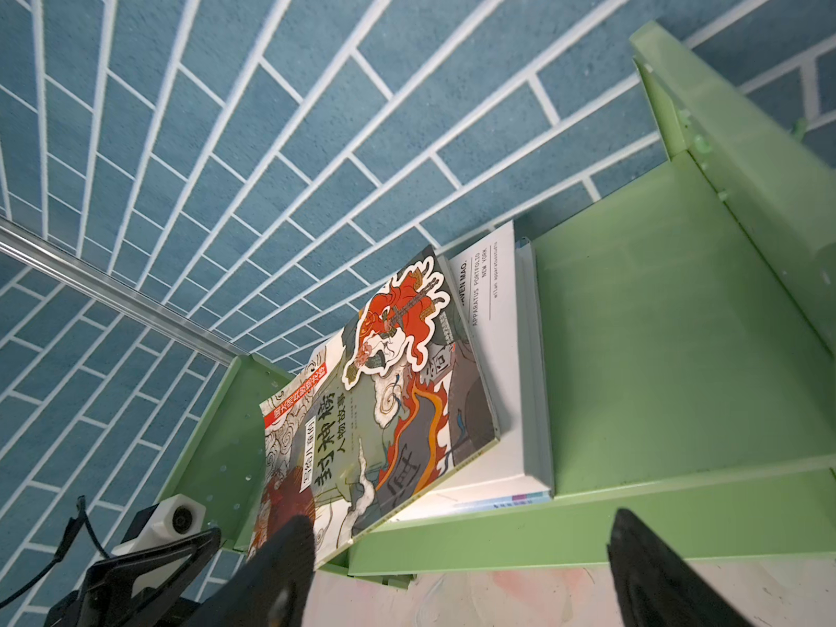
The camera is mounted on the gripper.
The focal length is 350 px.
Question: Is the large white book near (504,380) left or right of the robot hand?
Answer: right

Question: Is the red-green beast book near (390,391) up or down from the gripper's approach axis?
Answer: down

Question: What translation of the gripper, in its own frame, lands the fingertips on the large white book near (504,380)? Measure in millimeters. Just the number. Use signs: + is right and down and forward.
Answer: (27, 23, 97)

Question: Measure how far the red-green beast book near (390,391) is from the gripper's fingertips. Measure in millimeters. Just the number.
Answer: 158

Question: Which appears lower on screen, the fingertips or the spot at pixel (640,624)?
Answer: the spot at pixel (640,624)

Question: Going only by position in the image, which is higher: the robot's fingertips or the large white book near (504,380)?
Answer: the large white book near (504,380)

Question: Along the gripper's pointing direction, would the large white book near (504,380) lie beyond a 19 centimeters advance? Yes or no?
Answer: no

